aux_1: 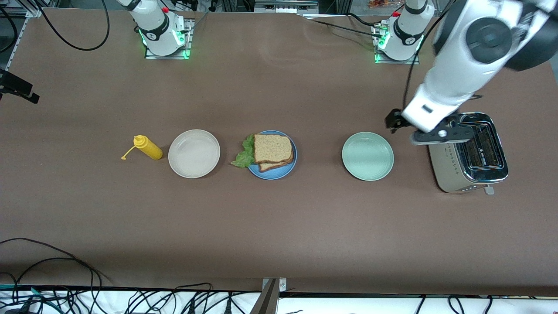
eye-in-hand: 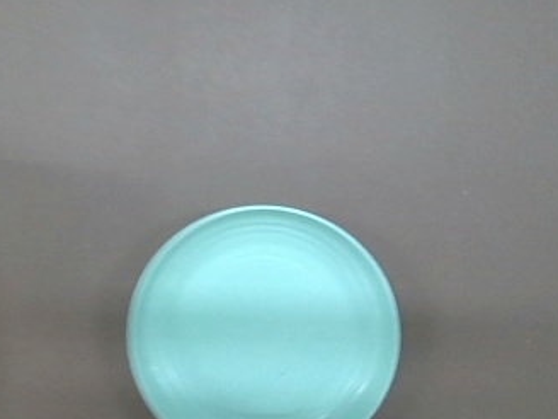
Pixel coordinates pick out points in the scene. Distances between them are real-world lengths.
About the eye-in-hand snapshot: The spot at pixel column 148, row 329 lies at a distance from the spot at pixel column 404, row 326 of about 19.4cm.
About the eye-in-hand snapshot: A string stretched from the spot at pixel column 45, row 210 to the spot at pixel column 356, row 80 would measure 25.4cm.
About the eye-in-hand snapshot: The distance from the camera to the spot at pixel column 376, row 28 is 49.6cm.
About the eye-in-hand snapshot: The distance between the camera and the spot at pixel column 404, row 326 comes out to 50.9cm.
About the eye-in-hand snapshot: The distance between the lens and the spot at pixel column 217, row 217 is 47.3cm.
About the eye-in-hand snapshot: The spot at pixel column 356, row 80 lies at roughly 49.8cm from the camera.
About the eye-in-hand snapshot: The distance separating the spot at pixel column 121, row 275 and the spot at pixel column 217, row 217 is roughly 9.4cm.
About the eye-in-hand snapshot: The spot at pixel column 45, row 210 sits 49.7cm from the camera.
